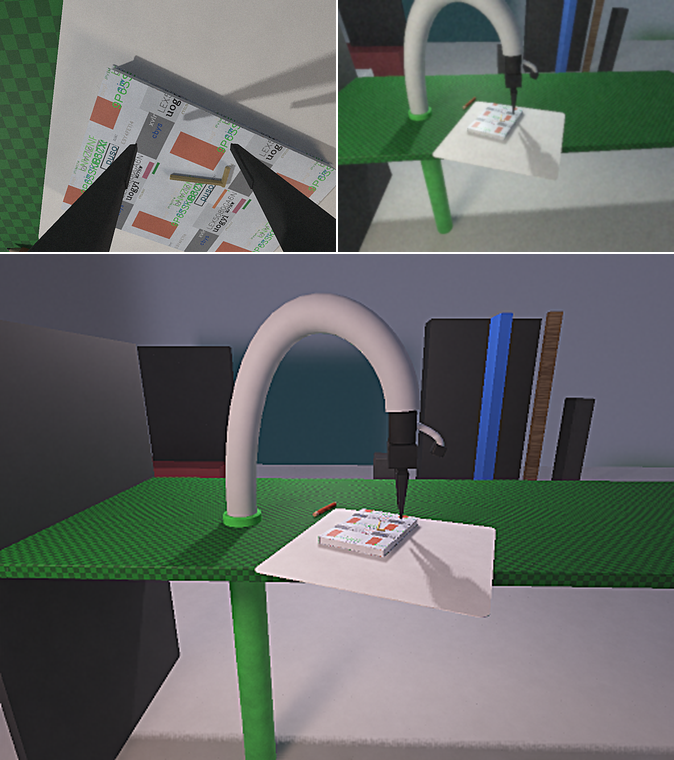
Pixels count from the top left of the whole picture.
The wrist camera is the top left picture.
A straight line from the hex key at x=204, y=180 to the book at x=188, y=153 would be 28 millimeters long.
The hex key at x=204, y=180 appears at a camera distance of 181 millimeters.
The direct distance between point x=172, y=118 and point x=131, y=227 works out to 121 millimeters.
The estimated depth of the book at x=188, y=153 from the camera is 176 millimeters.
